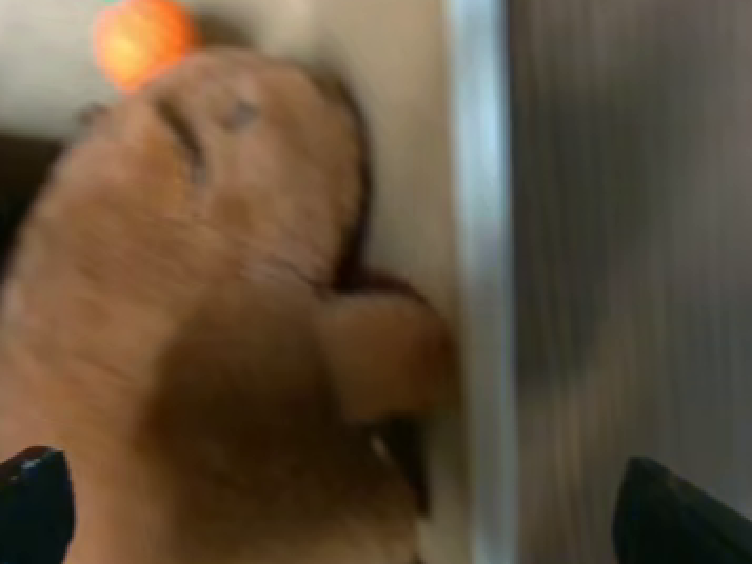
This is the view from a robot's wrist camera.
Pointing the fingers straight at the brown plush at pixel (184, 363) calls for a shift of 0.027 meters to the left and 0.004 meters up.
